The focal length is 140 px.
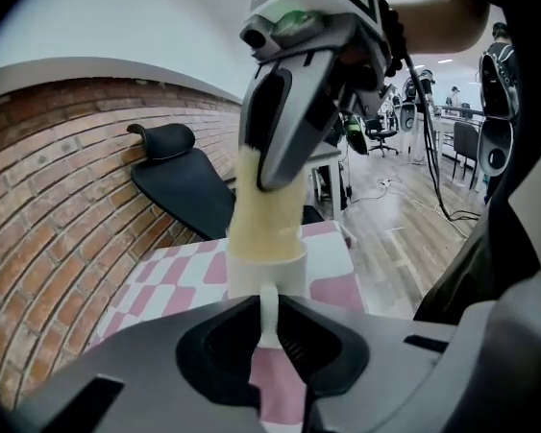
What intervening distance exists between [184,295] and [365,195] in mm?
2168

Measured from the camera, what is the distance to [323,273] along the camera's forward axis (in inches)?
8.01

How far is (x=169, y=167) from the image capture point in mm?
465

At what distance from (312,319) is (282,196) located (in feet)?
0.291

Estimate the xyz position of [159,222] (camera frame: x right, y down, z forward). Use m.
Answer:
(-0.455, 0.018, 0.514)

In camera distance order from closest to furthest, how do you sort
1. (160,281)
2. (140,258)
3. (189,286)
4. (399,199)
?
(189,286) < (160,281) < (140,258) < (399,199)

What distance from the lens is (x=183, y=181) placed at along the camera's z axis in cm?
49.8

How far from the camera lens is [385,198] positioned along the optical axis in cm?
161.4

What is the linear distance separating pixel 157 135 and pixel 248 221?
1.845 ft

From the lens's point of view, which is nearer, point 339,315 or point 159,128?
point 339,315

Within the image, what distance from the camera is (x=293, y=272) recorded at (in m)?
0.120

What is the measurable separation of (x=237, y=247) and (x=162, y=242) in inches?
22.29

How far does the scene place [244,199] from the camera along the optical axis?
111 mm

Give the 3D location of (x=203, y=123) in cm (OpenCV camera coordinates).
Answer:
(-49.3, -70.0, 93.2)

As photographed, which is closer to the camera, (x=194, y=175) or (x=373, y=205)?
(x=194, y=175)

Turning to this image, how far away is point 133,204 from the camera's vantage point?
0.412m

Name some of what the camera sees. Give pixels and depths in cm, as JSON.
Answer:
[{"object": "cup", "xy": [265, 270], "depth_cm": 11.6}, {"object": "sponge", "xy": [265, 210], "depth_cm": 11.4}]

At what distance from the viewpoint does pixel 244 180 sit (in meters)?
0.108
